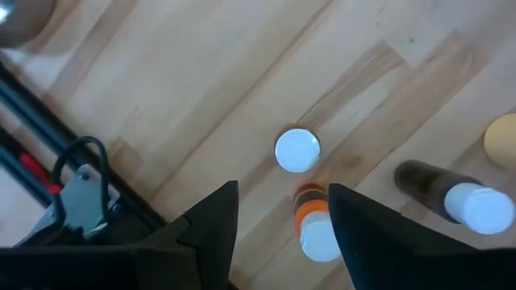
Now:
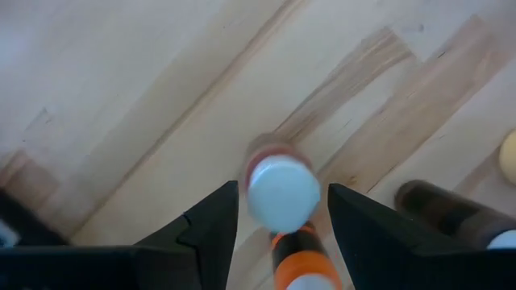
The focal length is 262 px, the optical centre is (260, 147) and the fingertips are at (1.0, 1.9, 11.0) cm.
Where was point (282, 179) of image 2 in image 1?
[296, 142]
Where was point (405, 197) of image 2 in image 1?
[402, 173]
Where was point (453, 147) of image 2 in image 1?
[443, 134]
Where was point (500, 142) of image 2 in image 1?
[484, 130]
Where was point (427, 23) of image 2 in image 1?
[416, 37]
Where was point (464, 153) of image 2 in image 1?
[453, 139]
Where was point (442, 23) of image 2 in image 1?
[428, 37]
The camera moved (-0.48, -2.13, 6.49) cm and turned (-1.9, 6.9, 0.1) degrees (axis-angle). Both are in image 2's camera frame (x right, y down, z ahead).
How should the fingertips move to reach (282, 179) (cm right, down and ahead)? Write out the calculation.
Match in image 1: (296, 142)
Lens distortion: small
With the camera's turn undone = (296, 142) rotated by (1.9, -6.9, -0.1) degrees = (264, 133)
Parallax in y = 133 - 179 = -46 px
Pixels from centre = 133 - 147 = -14 px
Depth = (focal length * move down - pixels from centre * move ahead) / parallax = (262 * (-2.13) - (-14) * 6.49) / (-46) = (-558.06 - (-90.86)) / (-46) = -467.2 / (-46) = 10.2 cm
Right of the camera = (x - centre x) * depth / focal length = (282 - 260) * 10.2 / 262 = 0.9 cm
Down from the camera = (y - centre y) * depth / focal length = (179 - 147) * 10.2 / 262 = 1.2 cm
Offset = (right, down, depth) - fingertips = (0.9, 1.2, 10.2) - (1.0, 1.9, 11.0) = (-0.1, -0.7, -0.8) cm
Would closing now pinch that exact spot? yes
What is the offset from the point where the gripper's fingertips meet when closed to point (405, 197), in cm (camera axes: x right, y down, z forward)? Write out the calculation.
Match in image 1: (402, 173)
Lens distortion: small
With the camera's turn undone = (402, 173) rotated by (1.9, -6.9, -0.1) degrees = (363, 163)
Parallax in x = 363 - 405 = -42 px
Pixels from centre = 363 - 260 = 103 px
Depth = (focal length * move right - pixels from centre * move ahead) / parallax = (262 * (-0.48) - 103 * 6.49) / (-42) = (-125.76 - 668.47) / (-42) = -794.23 / (-42) = 18.9 cm
Right of the camera: about 10.6 cm
Down from the camera: about 3.7 cm
Offset = (right, down, depth) - fingertips = (10.6, 3.7, 18.9) - (1.0, 1.9, 11.0) = (9.6, 1.8, 7.9) cm
Would closing now pinch that exact spot? no
